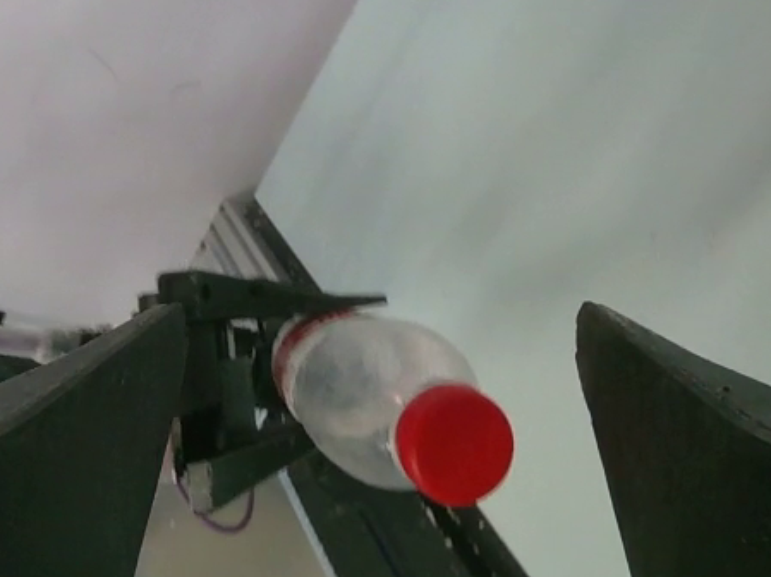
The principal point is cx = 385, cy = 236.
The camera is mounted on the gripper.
(1) Estimate the offset from the camera to the bottle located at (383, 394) in millimeters, expressed along x right, y down, z forward.
Solution: (-1, 56, 238)
